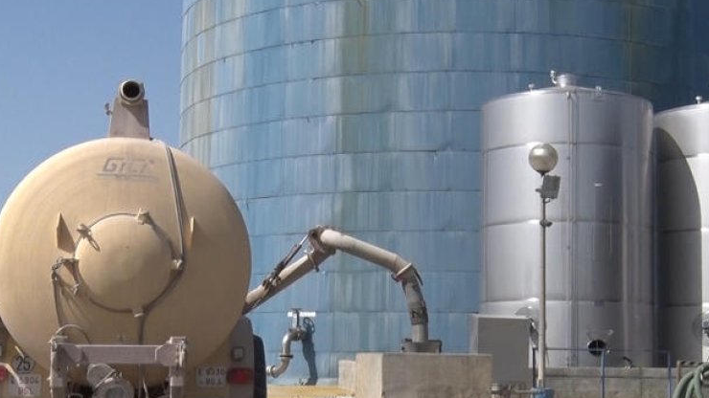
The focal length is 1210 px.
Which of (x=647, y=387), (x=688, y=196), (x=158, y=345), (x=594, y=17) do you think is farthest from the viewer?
(x=594, y=17)

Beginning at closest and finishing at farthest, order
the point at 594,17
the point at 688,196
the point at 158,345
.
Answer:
the point at 158,345, the point at 688,196, the point at 594,17

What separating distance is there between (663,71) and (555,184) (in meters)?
15.3

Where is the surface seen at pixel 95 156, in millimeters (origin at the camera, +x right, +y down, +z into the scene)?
(-2419, -396, 11483)

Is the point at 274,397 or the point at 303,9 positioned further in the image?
the point at 303,9

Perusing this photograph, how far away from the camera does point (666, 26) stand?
32.7 m

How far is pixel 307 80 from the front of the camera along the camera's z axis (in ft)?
109

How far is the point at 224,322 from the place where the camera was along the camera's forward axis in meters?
11.5

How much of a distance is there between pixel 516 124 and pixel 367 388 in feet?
36.2

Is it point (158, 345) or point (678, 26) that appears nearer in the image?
point (158, 345)

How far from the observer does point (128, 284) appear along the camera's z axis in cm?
1089

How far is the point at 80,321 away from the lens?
10970 millimetres

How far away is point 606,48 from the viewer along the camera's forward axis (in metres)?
32.0

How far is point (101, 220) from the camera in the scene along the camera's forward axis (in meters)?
11.1

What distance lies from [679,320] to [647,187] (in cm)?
310

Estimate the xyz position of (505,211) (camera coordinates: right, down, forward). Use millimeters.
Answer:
(3237, 276, 25857)

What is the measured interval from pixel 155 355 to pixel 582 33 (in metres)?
23.2

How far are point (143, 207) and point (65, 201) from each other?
706 millimetres

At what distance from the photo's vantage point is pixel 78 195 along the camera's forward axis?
11.2 m

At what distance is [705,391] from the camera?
2229 centimetres

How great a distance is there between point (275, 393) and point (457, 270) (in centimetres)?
620

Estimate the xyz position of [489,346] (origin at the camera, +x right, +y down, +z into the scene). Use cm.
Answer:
(227, 249, 2024)

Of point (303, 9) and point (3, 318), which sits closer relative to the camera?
point (3, 318)
